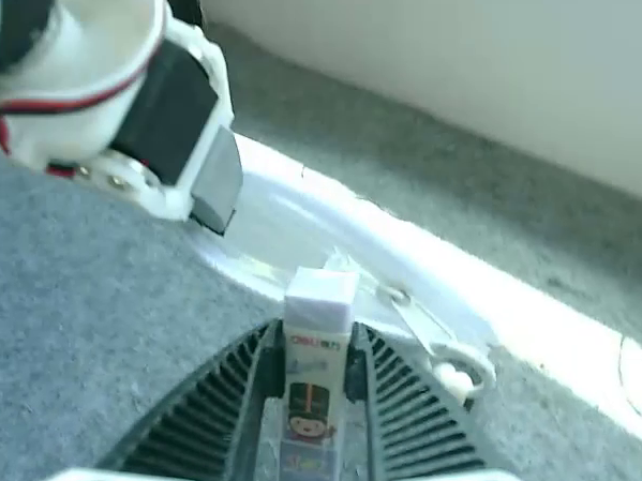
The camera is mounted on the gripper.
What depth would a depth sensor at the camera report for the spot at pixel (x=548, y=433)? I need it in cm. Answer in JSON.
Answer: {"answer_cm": 29.6}
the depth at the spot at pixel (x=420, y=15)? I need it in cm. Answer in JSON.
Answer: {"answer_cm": 47.3}
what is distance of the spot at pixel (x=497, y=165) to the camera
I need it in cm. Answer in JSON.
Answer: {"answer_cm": 47.0}
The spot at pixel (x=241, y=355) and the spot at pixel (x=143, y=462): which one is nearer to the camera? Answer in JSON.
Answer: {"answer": "spot at pixel (x=143, y=462)"}
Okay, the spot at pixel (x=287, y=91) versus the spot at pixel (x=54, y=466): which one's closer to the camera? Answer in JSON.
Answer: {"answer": "spot at pixel (x=54, y=466)"}
